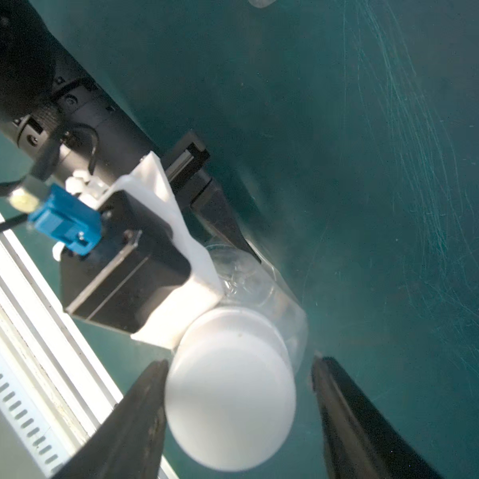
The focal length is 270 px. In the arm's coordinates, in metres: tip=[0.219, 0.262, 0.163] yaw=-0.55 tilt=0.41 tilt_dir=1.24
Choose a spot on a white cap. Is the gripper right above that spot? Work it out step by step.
White cap: pixel (229, 394)
Going straight down, the gripper lands at: (238, 378)
Error right in the image ~ 0.000 m
Error up in the image ~ 0.004 m
Image right, in the arm's axes = (cos(yaw), sin(yaw)) = (cos(-0.55), sin(-0.55)) = (0.853, -0.523)
Image up, in the arm's axes = (-sin(yaw), cos(yaw)) = (0.523, 0.853)
Move = error right * image right + error up * image up = 0.000 * (0.853, -0.523) + 0.004 * (0.523, 0.853) = (0.002, 0.003) m
Target = tip + move = (0.219, 0.262) + (0.002, 0.003) = (0.221, 0.265) m
Distance to move = sqrt(0.002**2 + 0.003**2) = 0.004 m
Lined up (within 0.02 m)? 0.004 < 0.02, so yes
